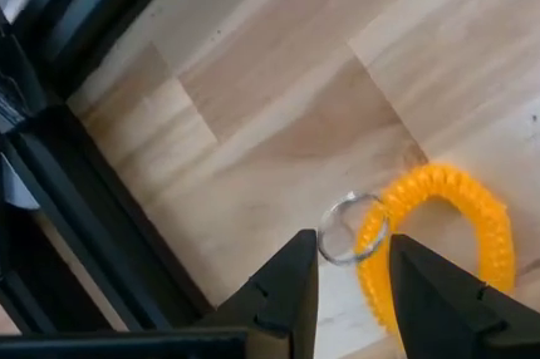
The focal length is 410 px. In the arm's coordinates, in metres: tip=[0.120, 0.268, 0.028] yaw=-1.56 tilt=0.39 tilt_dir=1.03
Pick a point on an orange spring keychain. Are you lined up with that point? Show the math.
Orange spring keychain: at (450, 245)
Spot straight below the gripper: (374, 231)
Gap right in the image ≈ 0.023 m
Gap up in the image ≈ -0.004 m
Image right, in the arm's axes = (cos(yaw), sin(yaw)) = (cos(-1.56), sin(-1.56)) = (0.011, -1.000)
Image up, in the arm's axes = (-sin(yaw), cos(yaw)) = (1.000, 0.011)
Move = gap right * image right + gap up * image up = 0.023 * (0.011, -1.000) + (-0.004) * (1.000, 0.011) = (-0.004, -0.023) m
New position = tip + move = (0.120, 0.268) + (-0.004, -0.023) = (0.116, 0.245) m
Length of the move = sqrt((-0.004)^2 + (-0.023)^2) = 0.023 m
Lined up (within 0.02 m)? 0.023 >= 0.02, so no
